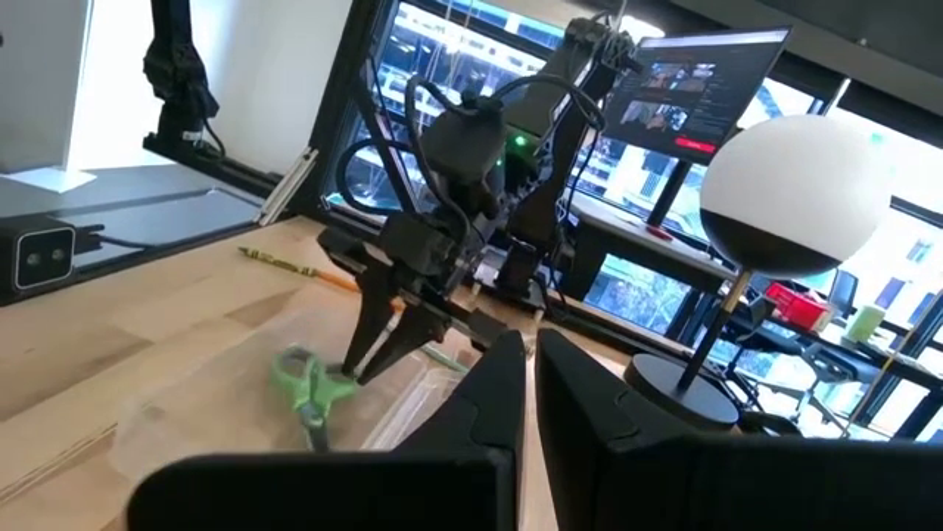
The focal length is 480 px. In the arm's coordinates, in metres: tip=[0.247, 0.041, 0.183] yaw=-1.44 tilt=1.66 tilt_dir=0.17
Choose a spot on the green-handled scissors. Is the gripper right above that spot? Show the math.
Green-handled scissors: at (316, 385)
Where the gripper would land: below the image
Offset right in the image ≈ -0.083 m
Offset up in the image ≈ 0.250 m
Image right, in the arm's axes = (cos(yaw), sin(yaw)) = (cos(-1.44), sin(-1.44)) = (0.130, -0.991)
Image up, in the arm's axes = (-sin(yaw), cos(yaw)) = (0.991, 0.130)
Move = offset right × image right + offset up × image up = -0.083 × (0.130, -0.991) + 0.250 × (0.991, 0.130) = (0.237, 0.115) m
Goal = tip + move = (0.247, 0.041) + (0.237, 0.115) = (0.484, 0.156) m
Distance to move = √(0.237² + 0.115²) = 0.263 m
Lined up (within 0.02 m)? 0.263 ≥ 0.02, so no
